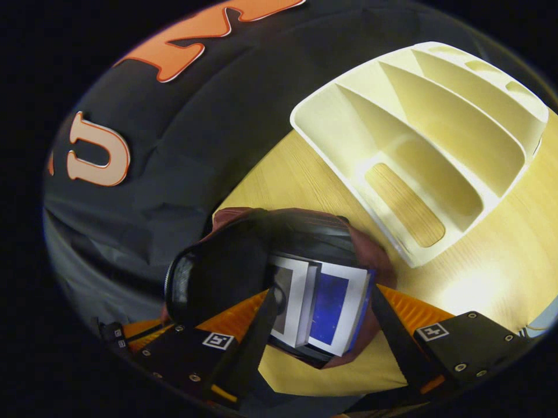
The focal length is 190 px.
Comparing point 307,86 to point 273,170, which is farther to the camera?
point 273,170

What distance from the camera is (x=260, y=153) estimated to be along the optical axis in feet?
1.80

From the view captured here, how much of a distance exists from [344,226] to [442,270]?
17.1 centimetres

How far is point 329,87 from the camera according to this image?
0.611 ft

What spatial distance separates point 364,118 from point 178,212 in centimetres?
65.4

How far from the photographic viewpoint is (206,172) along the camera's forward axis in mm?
533

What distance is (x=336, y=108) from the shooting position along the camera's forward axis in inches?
8.17

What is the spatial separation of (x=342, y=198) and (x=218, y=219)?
0.27 meters

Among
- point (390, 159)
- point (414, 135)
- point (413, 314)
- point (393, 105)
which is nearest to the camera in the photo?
point (413, 314)

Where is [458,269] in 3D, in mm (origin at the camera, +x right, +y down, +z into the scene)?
(248, 99, 158)

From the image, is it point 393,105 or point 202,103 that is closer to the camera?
point 393,105

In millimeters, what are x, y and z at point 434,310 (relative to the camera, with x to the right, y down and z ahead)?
(90, 71, 67)

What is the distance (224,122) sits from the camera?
40.9 cm

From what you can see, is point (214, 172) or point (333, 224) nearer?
point (333, 224)

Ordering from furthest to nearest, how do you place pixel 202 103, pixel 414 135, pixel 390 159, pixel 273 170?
pixel 273 170
pixel 202 103
pixel 390 159
pixel 414 135

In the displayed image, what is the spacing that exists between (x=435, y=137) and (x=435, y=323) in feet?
1.08

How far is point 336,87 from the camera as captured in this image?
185 millimetres

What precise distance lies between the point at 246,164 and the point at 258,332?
0.54 meters

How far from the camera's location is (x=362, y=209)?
298 mm

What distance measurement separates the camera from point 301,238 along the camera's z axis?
0.966 feet

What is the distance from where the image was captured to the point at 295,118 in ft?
0.69

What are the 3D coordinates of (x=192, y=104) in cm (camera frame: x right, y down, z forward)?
(-21.1, -26.4, 32.9)

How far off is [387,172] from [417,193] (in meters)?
0.07
